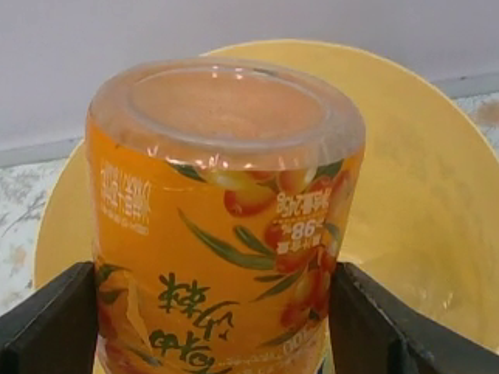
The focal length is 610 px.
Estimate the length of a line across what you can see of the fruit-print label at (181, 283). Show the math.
Real size ≈ 5.1 cm
Edge pixels: (96, 275), (328, 299)
Size in pixels = √((328 − 96)² + (299 − 275)²) = 233 px
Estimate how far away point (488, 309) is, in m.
0.277
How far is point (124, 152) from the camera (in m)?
0.109
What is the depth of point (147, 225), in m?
0.114
